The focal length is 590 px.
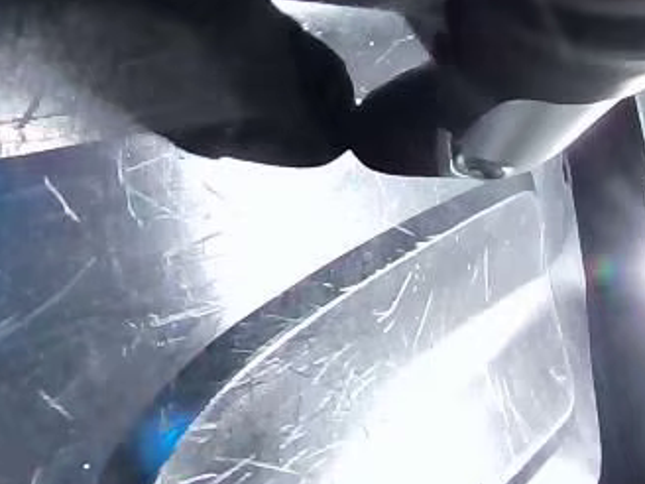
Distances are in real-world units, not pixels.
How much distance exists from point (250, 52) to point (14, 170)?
3.8cm

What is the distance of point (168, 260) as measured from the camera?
0.263ft

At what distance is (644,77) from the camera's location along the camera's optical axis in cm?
5.9

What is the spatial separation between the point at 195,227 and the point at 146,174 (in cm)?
1.1

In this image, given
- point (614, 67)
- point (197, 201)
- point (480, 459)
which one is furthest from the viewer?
point (480, 459)

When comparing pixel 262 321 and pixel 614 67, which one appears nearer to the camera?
pixel 614 67

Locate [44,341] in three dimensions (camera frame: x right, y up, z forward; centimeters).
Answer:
(-3.3, -1.2, 6.7)

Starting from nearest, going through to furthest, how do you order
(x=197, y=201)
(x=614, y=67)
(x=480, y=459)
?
(x=614, y=67) → (x=197, y=201) → (x=480, y=459)

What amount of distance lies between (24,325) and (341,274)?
5.7 cm

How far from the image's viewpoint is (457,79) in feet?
0.236

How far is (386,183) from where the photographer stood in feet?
0.384

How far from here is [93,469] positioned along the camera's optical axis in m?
0.071

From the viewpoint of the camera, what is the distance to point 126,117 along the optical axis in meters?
0.074

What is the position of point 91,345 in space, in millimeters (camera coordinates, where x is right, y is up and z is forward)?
(-29, -13, 72)

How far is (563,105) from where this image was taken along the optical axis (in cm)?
6.6

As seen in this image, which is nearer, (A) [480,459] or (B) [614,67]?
(B) [614,67]

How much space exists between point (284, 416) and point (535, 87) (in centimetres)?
6.1

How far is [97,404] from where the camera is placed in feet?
0.236

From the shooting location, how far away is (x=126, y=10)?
0.071 m

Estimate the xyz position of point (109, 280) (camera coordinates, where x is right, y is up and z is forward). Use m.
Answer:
(-0.027, -0.005, 0.074)

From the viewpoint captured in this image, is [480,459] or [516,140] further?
[480,459]

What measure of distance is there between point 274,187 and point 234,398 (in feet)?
0.105
